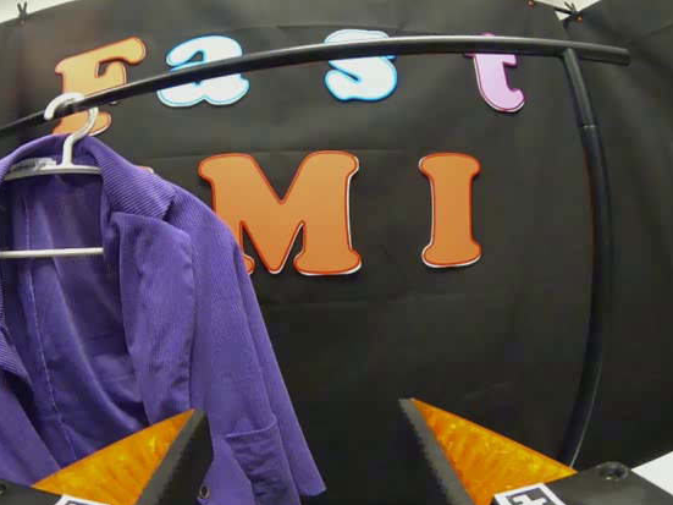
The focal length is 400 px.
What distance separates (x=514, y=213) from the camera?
974 mm

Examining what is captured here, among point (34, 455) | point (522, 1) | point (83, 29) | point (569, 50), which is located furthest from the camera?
point (522, 1)

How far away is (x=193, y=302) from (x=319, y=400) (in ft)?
2.269

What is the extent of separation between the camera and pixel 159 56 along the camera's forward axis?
875 mm

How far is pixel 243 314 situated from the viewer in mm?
468

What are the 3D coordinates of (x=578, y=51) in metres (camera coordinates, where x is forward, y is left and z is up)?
(0.248, -0.216, 0.190)

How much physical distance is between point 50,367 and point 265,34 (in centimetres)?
102.2

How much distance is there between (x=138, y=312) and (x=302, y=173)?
0.622m

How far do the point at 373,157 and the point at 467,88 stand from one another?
0.365 m

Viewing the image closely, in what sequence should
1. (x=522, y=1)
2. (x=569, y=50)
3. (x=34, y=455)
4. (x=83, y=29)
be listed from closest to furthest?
(x=569, y=50) → (x=34, y=455) → (x=83, y=29) → (x=522, y=1)

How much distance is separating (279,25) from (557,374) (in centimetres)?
141.2

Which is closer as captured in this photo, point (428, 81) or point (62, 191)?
point (62, 191)

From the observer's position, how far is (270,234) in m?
0.916

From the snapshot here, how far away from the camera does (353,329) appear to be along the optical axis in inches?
37.73

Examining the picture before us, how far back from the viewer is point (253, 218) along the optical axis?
0.908 meters

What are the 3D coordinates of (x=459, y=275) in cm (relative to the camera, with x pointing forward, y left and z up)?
(97.1, -31.8, -6.8)

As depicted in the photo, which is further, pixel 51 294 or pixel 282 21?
pixel 282 21

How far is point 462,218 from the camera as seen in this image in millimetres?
962

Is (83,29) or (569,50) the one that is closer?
(569,50)

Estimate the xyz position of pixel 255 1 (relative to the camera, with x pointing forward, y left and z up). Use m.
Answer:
(0.917, 0.213, 0.839)

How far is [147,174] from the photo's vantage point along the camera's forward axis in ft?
1.314

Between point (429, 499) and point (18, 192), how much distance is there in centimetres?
47.3

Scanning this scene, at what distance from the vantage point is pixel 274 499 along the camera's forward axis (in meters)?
0.522
